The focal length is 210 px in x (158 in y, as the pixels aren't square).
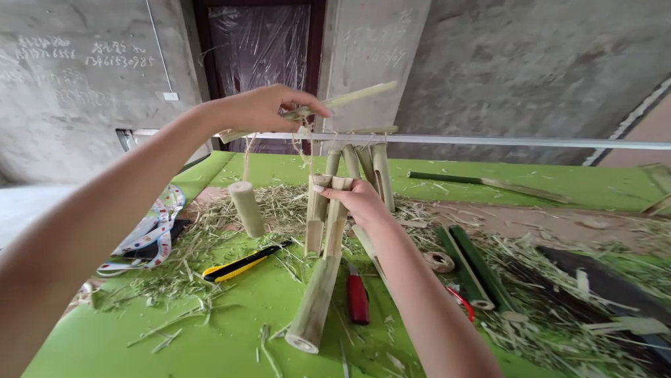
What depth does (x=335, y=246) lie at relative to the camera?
1.276ft

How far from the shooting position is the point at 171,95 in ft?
4.911

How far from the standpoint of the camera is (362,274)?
1.370 ft

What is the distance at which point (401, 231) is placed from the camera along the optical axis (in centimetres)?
28.7

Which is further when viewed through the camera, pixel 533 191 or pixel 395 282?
pixel 533 191

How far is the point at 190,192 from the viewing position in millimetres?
663

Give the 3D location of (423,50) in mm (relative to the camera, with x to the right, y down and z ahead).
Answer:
(628, -1375, 1755)

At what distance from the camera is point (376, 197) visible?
0.309 meters

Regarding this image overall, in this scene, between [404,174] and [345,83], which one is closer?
[404,174]

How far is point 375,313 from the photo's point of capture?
34.6 centimetres

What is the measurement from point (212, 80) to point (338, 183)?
2097mm

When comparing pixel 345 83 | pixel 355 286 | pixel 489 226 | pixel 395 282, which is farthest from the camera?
pixel 345 83

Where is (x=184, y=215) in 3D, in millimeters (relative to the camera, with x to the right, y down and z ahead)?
(-431, 101, 520)

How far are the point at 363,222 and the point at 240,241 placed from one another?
0.307 m

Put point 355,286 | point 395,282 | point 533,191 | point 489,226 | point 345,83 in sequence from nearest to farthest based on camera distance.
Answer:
point 395,282, point 355,286, point 489,226, point 533,191, point 345,83

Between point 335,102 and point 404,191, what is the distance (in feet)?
2.223

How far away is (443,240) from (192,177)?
914 mm

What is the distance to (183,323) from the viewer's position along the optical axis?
0.260 meters

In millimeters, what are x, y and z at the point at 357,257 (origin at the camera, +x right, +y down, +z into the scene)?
(44, 191, 463)

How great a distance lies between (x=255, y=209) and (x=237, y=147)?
199.9cm

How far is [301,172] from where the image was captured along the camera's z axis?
1.039 meters

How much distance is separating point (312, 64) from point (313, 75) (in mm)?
112

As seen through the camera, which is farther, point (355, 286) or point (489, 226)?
point (489, 226)
